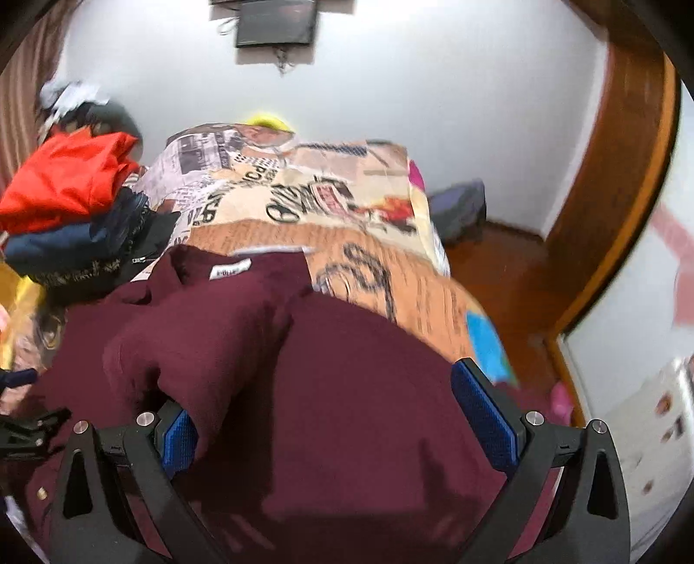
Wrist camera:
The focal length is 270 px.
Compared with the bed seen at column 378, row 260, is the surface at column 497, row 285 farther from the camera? Yes
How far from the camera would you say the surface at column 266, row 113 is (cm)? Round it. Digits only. 121
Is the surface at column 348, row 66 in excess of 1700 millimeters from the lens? No
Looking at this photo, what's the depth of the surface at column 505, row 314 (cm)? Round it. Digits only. 111
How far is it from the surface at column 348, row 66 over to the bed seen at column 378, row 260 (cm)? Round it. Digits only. 132
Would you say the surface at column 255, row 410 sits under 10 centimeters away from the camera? No
